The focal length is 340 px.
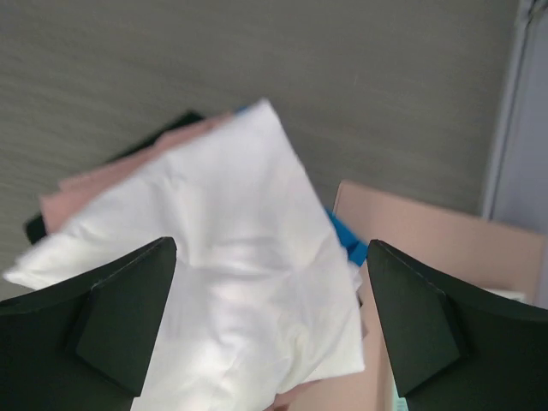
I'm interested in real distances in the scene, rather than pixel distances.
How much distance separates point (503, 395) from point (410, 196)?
0.310 m

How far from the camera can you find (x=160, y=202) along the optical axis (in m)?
0.252

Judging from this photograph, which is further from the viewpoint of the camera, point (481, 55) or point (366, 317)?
point (481, 55)

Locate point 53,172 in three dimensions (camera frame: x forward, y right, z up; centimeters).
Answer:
(31.0, -20.7, 3.1)

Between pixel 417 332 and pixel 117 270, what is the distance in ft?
0.298

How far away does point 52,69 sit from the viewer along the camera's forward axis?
1.030 feet

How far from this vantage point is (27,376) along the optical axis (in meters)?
0.064

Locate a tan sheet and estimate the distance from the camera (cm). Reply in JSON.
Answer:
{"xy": [428, 230], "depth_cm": 34.5}

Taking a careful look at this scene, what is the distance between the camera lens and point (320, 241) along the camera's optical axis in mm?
269

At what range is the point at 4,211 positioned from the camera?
30.3cm

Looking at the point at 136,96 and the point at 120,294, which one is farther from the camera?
the point at 136,96

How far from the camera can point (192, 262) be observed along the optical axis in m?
0.254

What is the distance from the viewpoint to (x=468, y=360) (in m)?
0.071

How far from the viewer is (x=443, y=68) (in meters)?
0.369

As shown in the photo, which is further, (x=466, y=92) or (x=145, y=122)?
(x=466, y=92)

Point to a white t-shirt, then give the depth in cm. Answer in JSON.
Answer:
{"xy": [231, 257], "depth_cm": 25.8}

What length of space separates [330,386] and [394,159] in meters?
0.241

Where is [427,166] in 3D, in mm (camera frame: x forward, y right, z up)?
(360, 164, 42)

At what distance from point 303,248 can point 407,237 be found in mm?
136
